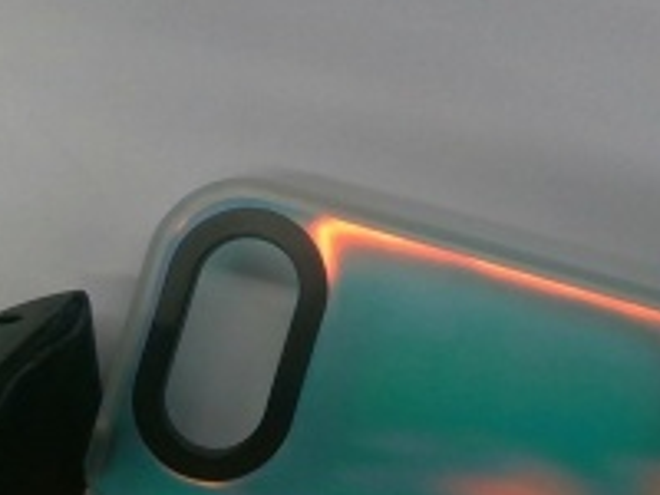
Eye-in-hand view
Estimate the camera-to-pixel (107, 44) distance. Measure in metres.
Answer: 0.114 metres
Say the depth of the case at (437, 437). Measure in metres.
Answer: 0.106 metres
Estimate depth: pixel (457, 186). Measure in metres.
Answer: 0.111 metres
